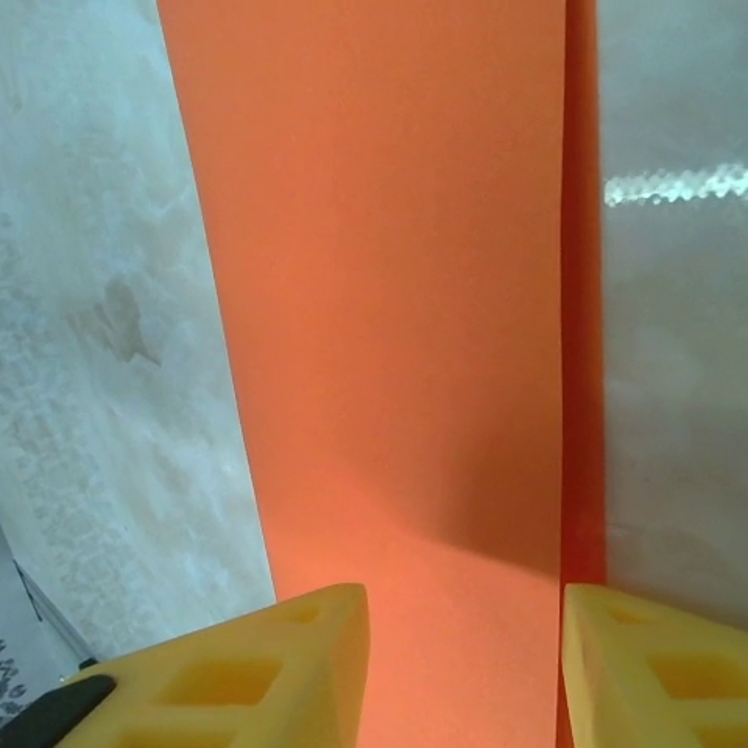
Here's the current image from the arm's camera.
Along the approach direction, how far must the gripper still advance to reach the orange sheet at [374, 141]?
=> 3.5 centimeters
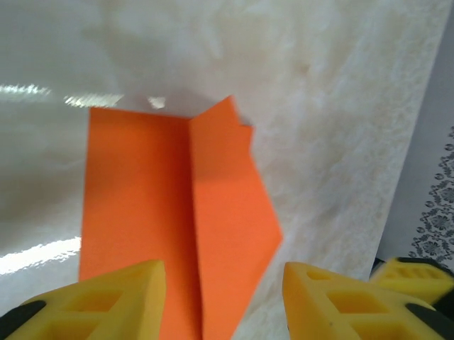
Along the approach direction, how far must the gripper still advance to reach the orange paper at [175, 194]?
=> 5.1 centimeters
